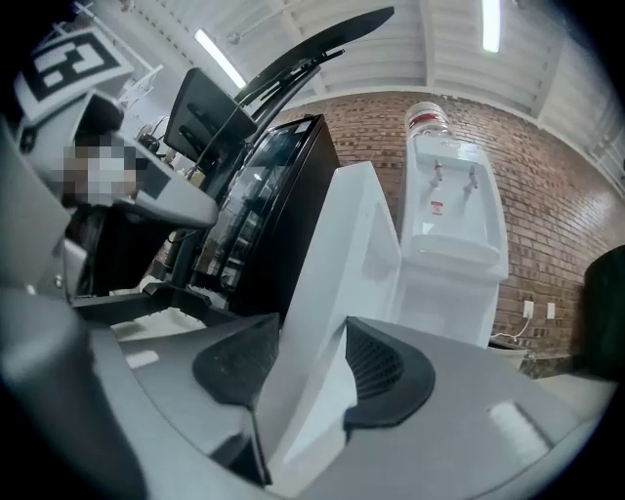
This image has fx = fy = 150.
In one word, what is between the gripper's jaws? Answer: Panel
Tell me how far into the scene the door at (343, 255) sits, measured from the camera. Measure in mm. Format: JSON Answer: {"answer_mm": 103}
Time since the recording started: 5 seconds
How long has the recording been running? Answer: The recording has been running for 5 seconds.
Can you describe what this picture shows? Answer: A gripper with black pads is around a white panel in front of a white water dispenser, with a black glass-fronted cabinet to the left and a brick wall behind.
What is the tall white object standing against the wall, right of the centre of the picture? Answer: It is a water dispenser with two taps on its front.
